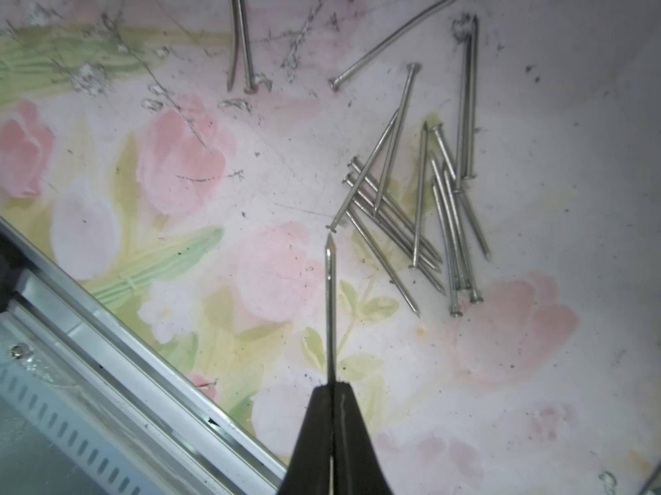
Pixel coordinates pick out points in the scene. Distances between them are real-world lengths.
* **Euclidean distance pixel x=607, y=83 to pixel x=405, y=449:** 9 inches
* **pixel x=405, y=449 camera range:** 7 inches
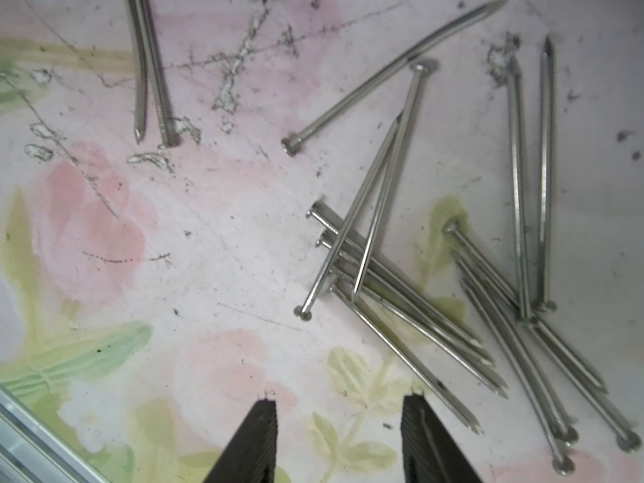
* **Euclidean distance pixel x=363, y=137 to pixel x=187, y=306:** 4 inches
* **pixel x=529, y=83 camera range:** 4 inches
